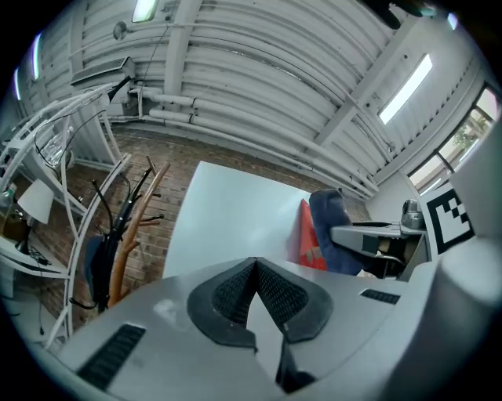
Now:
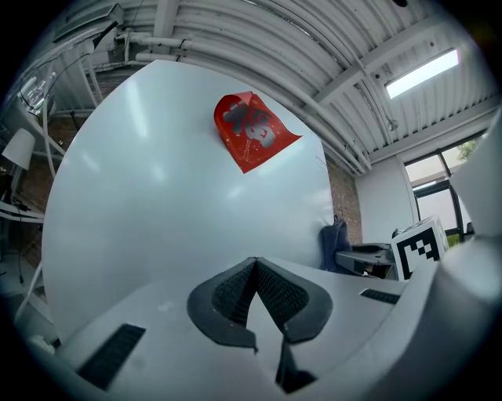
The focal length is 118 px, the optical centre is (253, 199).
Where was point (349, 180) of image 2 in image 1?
[360, 207]
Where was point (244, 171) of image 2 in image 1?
hidden
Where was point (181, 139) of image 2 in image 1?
hidden
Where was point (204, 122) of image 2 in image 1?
[286, 258]
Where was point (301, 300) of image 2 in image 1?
on the gripper
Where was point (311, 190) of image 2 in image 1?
hidden
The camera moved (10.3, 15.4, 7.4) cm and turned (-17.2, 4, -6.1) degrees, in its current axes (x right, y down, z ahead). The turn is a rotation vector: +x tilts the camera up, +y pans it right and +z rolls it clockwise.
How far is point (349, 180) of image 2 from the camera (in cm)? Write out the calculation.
Same point in image 1: (360, 207)
Lens distortion: too large to triangulate
Estimated depth ≈ 200.2 cm
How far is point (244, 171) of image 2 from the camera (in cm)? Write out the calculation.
Same point in image 1: hidden, so can't triangulate
Estimated depth ≈ 15.1 cm
